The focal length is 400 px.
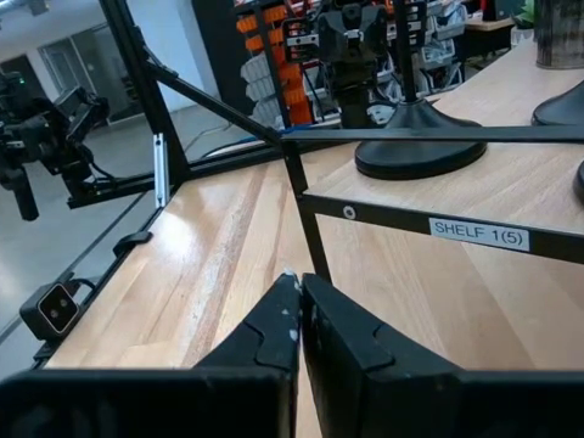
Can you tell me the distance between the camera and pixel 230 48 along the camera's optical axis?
11.245 ft

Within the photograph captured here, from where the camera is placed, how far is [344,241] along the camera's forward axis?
1.449 feet

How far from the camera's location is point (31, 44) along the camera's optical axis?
419.0 centimetres

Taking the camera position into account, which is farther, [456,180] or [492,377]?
[456,180]

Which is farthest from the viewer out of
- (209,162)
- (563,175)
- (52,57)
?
(52,57)

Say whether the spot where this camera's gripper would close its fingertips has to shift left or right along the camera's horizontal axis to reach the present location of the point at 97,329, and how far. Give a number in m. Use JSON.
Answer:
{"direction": "left", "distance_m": 0.212}

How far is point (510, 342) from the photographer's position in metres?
0.28

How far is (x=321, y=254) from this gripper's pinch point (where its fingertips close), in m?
0.13

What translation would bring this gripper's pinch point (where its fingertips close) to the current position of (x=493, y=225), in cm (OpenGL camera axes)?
(7.3, 1.7, -4.1)

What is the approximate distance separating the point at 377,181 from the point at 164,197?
1.901 ft

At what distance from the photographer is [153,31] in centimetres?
422.0

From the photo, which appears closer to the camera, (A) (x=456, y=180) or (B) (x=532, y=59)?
(A) (x=456, y=180)

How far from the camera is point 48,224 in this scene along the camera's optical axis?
367.8 centimetres

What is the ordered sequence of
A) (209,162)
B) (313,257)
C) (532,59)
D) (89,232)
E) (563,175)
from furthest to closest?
(89,232) > (209,162) > (532,59) > (313,257) > (563,175)

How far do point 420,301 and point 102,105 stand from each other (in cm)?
79.4

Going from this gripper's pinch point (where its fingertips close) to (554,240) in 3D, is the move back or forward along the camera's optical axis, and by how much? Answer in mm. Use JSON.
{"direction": "forward", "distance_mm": 29}

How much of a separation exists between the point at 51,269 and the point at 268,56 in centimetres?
220.4

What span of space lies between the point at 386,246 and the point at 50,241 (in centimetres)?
361.0

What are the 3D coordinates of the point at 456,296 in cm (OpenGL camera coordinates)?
(13.2, -6.2, -32.7)

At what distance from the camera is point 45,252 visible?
3.06 meters

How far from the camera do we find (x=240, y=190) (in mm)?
675

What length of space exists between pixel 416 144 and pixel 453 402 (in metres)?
0.18

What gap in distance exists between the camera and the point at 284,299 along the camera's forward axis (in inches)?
3.38

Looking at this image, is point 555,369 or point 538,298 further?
point 538,298

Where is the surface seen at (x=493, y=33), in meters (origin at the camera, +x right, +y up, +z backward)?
(1.081, 1.002, -2.217)

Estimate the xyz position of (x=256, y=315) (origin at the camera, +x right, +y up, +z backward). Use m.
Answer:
(-0.007, -0.019, -0.077)

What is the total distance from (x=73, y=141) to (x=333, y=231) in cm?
62.2
